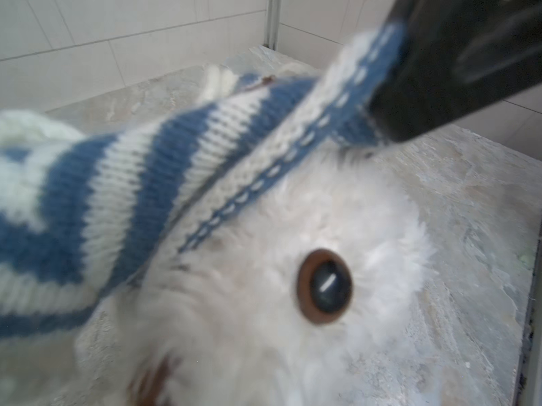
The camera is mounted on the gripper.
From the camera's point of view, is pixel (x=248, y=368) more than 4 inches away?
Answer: nope
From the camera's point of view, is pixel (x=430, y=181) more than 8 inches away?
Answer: yep
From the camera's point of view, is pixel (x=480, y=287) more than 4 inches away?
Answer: yep
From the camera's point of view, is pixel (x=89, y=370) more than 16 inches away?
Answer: nope
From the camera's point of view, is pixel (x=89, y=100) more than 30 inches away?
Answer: nope
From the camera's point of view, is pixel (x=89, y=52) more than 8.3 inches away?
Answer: yep
